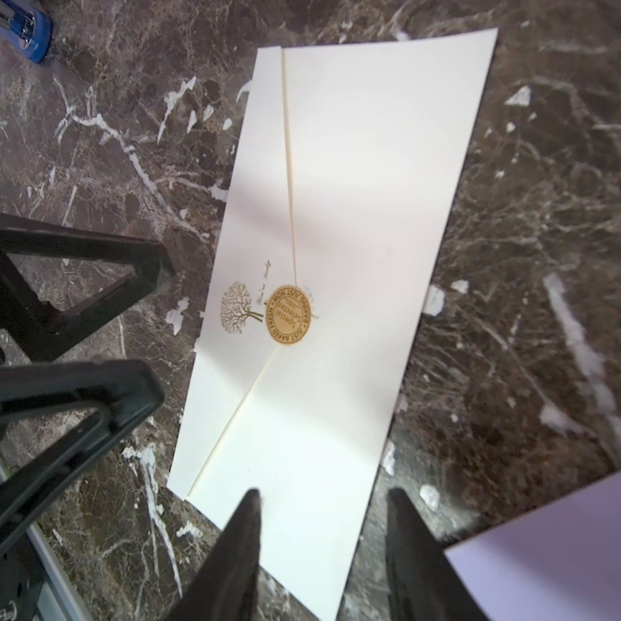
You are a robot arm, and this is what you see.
Prompt: Which way is the round seal sticker from the fingertips, left or right, and how far? (in centimeters) Use signs: + is right.
Response: -1.6

Prompt: Please report the distance between the lens and the round seal sticker. (in centimeters)
Response: 16.0

